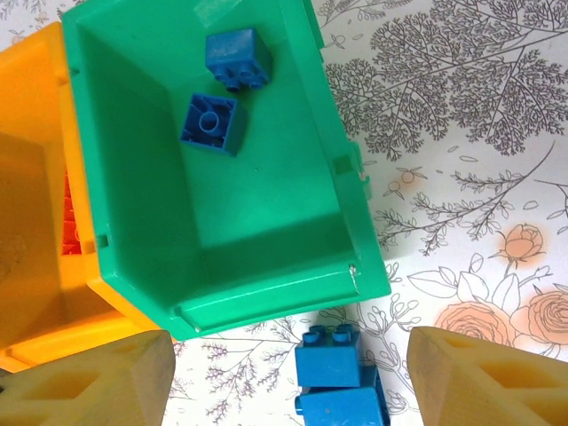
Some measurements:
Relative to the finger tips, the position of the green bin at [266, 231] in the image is higher.
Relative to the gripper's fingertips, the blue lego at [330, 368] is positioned 0.02 m to the right, 0.07 m down and 0.05 m forward.
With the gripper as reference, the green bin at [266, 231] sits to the left.
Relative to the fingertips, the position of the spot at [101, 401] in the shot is lower.
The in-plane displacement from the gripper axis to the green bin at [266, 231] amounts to 0.01 m to the left and 0.03 m down.
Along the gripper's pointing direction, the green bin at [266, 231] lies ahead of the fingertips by 0.12 m.
